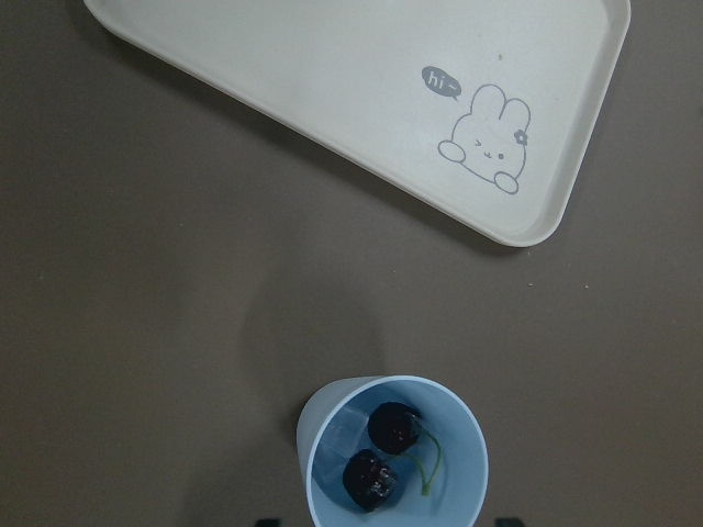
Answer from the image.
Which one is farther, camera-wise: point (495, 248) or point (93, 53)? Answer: point (495, 248)
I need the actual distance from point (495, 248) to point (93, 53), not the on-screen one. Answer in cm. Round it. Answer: 25
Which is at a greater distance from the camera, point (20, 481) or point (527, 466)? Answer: point (527, 466)
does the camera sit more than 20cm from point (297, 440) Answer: yes
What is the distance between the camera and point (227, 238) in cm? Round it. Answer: 27
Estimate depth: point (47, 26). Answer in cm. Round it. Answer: 26
